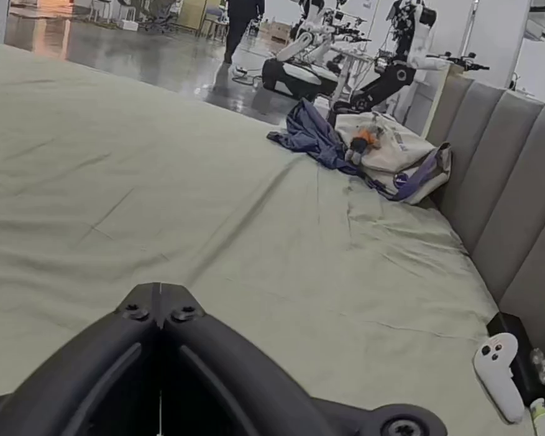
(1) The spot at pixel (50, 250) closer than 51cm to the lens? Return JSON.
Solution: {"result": true}
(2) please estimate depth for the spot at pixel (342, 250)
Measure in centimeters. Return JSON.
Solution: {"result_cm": 58.6}
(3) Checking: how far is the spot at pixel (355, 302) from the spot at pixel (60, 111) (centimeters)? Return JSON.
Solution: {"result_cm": 68.9}
